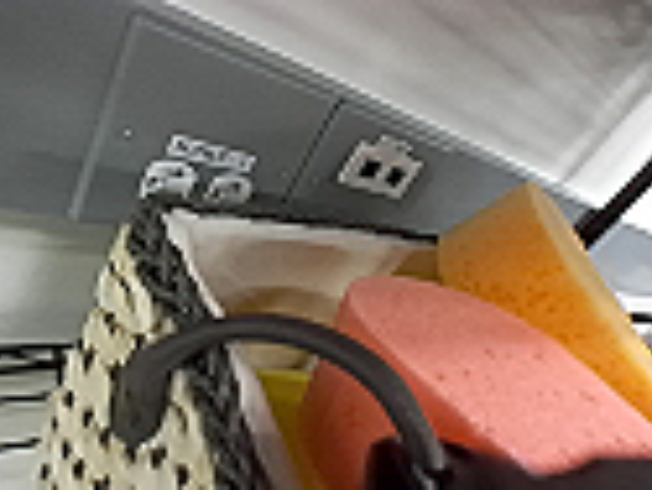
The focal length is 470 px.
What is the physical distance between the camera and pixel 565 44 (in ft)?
1.388

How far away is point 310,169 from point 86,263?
0.599 feet

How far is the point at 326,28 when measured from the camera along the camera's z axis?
1.044 feet

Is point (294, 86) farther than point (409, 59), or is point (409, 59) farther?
point (409, 59)

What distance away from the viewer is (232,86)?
0.854 feet

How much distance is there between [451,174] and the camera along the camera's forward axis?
397mm

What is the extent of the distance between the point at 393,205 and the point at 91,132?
23.1 cm

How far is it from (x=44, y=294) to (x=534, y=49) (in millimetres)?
449

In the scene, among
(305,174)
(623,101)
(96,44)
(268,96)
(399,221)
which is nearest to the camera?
(96,44)

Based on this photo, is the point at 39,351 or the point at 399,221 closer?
the point at 39,351

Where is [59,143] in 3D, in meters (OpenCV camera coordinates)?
(-0.137, -0.053, 0.241)

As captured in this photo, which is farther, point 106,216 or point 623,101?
point 623,101

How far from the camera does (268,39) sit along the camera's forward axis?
1.002ft

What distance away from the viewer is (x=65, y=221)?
31.9 cm

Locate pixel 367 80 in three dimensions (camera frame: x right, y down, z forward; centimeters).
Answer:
(3.1, -12.4, 35.7)

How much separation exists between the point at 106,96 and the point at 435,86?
0.257 metres

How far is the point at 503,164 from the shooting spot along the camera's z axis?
0.433m

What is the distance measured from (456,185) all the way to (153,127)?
26.1 cm

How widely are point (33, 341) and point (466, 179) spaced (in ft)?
1.260

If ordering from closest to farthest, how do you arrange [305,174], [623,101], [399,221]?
[305,174] → [399,221] → [623,101]

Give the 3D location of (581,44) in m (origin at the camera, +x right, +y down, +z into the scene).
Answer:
(0.233, -0.183, 0.432)

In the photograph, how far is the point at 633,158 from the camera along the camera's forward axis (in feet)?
2.014

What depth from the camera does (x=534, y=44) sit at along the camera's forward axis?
0.407 metres
